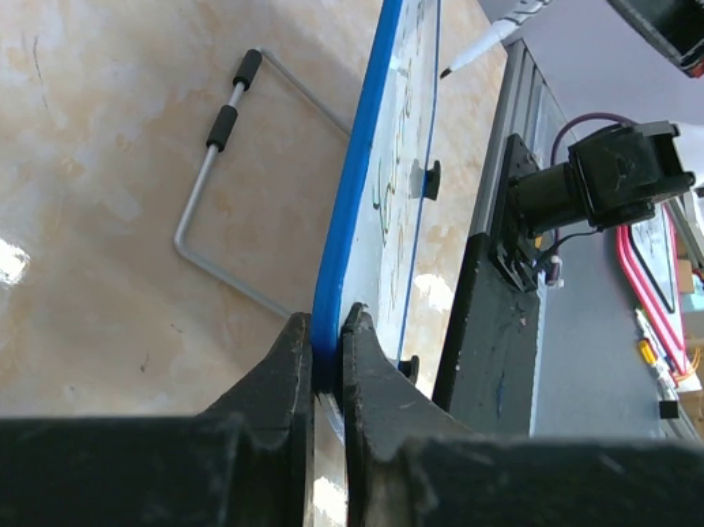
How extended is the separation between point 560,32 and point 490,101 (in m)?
0.214

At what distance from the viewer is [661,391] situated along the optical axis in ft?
2.801

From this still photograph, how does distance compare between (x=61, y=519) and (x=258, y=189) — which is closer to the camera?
(x=61, y=519)

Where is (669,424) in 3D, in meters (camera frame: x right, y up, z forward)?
(0.469, -0.238, 0.807)

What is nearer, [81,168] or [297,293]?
[81,168]

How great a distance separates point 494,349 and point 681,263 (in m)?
0.863

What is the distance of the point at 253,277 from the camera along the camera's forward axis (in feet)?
0.922

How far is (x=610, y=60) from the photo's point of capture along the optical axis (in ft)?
2.443

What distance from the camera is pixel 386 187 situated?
0.570ft

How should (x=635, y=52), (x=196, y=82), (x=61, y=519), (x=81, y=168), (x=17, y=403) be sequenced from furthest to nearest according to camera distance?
(x=635, y=52), (x=196, y=82), (x=81, y=168), (x=17, y=403), (x=61, y=519)

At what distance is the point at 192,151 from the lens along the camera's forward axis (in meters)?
0.268

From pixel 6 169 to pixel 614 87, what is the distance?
2.627 ft

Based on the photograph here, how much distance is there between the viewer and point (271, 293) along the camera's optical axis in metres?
0.288

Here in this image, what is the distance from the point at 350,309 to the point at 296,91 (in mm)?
249

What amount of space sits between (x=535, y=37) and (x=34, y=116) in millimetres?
704

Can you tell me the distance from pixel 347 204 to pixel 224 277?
153 millimetres

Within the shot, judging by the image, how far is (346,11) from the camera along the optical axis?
0.418 m

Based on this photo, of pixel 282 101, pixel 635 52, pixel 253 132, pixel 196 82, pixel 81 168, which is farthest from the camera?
pixel 635 52

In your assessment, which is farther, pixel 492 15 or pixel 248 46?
pixel 492 15

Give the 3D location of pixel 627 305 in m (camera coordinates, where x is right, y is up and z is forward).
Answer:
(0.420, -0.064, 0.831)

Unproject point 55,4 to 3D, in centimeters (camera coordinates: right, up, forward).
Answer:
(-13.2, 11.5, 22.6)

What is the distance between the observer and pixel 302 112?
0.344 m

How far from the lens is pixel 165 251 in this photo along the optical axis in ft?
0.797
